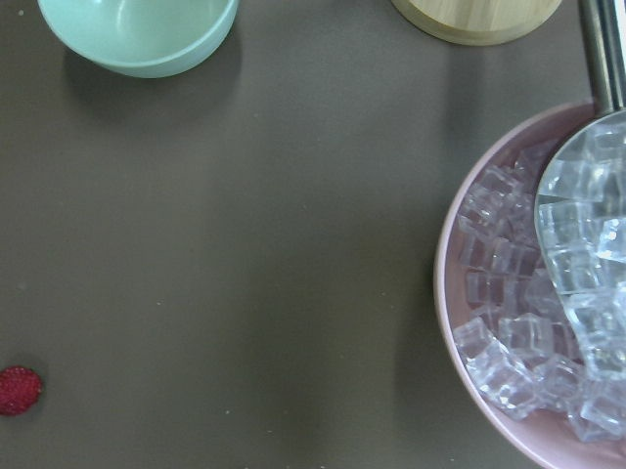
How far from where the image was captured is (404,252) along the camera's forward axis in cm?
32.8

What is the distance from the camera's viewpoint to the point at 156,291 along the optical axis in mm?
328

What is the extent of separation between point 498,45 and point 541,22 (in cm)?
3.7

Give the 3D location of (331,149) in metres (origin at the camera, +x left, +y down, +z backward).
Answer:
(-0.013, -0.063, -0.338)

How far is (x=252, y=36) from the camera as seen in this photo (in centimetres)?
35.1

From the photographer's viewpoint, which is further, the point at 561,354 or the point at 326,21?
the point at 326,21

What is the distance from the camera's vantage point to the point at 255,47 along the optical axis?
13.77 inches

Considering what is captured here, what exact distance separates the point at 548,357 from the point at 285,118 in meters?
0.237

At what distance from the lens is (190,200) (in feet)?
1.100

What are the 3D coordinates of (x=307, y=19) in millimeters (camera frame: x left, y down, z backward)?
(5, -167, -352)

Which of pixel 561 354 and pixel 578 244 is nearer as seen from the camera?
pixel 578 244

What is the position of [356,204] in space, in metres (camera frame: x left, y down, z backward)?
(-0.031, -0.021, -0.333)

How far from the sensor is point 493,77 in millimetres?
344

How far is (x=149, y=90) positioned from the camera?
1.137ft

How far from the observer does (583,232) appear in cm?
23.8

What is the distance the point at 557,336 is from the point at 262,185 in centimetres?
21.6

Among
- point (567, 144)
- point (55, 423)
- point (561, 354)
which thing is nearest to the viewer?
point (567, 144)

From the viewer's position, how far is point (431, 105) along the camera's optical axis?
342 mm

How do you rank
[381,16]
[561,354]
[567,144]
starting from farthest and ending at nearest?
[381,16] > [561,354] > [567,144]

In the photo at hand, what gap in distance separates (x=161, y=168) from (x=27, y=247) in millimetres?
114

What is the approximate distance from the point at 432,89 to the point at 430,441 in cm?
25.5

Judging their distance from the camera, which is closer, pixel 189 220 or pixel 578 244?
pixel 578 244

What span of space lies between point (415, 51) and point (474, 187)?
141 millimetres
